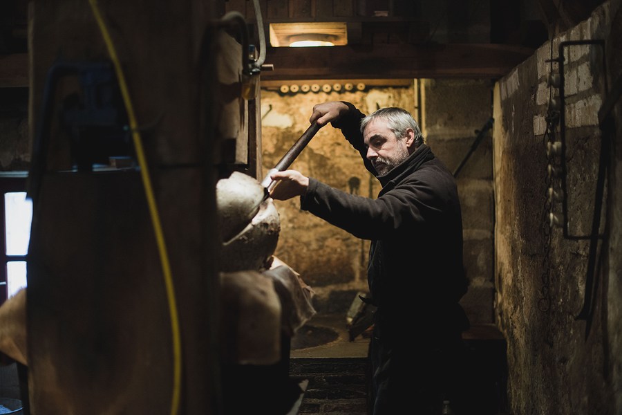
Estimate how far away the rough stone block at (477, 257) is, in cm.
401.2
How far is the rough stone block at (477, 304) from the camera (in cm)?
401.2
